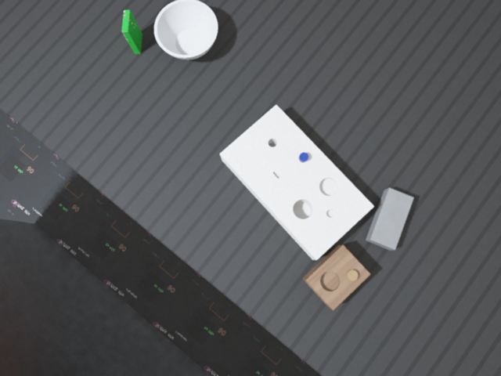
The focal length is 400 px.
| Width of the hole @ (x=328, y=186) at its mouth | 3 cm |
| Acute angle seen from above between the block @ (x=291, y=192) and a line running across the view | 48° |
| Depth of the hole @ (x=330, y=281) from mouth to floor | 1 cm |
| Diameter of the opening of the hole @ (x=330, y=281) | 3 cm |
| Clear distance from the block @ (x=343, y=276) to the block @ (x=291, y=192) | 1 cm |
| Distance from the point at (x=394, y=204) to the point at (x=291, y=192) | 15 cm |
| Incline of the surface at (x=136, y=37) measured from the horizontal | 90° |
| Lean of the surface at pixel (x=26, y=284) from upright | 0° |
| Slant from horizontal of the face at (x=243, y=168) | 0° |
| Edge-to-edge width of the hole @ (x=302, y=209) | 3 cm |
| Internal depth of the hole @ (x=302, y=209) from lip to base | 3 cm |
